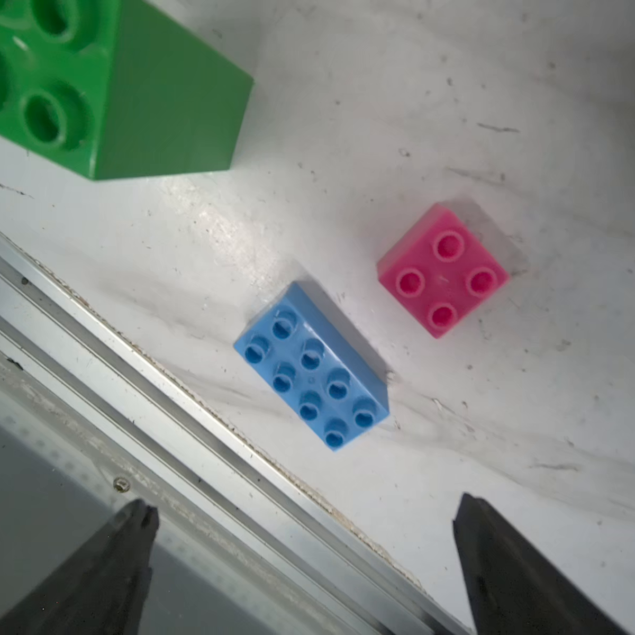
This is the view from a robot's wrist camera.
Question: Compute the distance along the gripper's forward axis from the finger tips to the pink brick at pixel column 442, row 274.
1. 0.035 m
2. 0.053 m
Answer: 2

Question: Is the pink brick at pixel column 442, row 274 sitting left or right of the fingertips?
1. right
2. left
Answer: 1

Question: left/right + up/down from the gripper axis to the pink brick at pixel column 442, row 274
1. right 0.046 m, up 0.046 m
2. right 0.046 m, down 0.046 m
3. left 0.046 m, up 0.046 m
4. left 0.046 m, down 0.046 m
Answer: 1

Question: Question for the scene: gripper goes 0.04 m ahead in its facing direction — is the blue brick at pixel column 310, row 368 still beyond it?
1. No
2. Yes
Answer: 2

